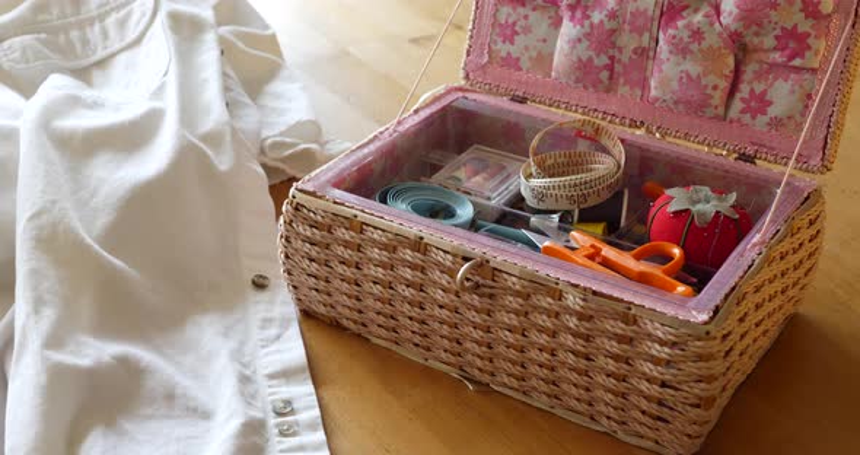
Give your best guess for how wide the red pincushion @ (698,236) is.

About 5.8 cm across.

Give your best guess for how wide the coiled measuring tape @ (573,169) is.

About 5.9 cm across.

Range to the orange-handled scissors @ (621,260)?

89.6 cm, roughly.

